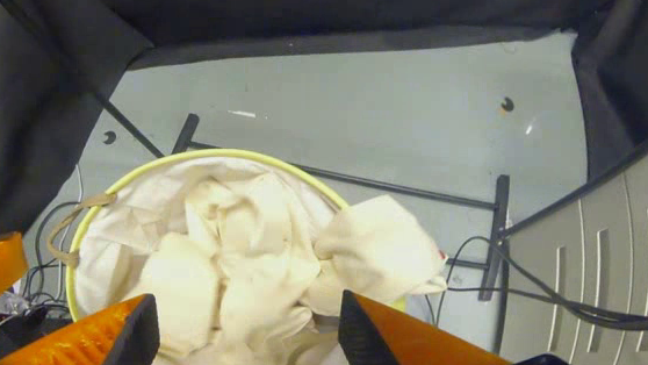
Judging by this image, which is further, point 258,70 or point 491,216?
point 258,70

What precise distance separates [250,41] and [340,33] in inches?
10.50

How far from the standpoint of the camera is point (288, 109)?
0.919 metres

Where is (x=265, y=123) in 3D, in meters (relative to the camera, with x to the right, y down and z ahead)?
(-0.146, -0.167, 0.911)

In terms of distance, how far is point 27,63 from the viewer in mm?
712

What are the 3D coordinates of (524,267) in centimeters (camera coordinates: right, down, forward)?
(39.7, 19.3, 63.2)

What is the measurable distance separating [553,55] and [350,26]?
0.655m

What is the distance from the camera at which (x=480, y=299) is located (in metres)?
0.727

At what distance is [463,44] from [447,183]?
18.60 inches

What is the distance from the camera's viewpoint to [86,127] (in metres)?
0.976

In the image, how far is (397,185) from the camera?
2.727 feet

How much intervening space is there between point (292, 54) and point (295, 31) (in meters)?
0.077

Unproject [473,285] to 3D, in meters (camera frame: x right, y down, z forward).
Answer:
(0.332, 0.255, 0.737)

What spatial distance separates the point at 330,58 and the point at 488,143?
1.611ft

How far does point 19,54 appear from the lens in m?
0.676

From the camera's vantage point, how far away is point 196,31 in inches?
37.06

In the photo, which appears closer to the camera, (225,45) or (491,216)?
(491,216)

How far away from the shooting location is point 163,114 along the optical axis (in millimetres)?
955

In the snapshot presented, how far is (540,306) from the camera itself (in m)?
0.556

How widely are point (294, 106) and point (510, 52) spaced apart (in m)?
0.671
